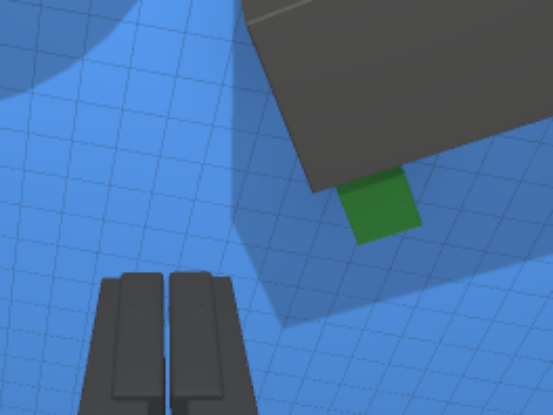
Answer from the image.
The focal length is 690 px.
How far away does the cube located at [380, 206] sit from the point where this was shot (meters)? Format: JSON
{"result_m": 0.247}
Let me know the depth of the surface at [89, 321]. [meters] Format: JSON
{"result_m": 0.297}
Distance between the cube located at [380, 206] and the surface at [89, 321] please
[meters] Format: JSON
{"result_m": 0.135}
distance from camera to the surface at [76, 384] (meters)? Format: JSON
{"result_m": 0.318}
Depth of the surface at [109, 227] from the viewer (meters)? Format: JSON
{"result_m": 0.270}
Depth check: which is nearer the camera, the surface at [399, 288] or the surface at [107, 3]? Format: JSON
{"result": "surface at [107, 3]"}
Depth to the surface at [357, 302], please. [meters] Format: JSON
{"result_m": 0.303}
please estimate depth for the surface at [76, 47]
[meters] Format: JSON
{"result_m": 0.226}
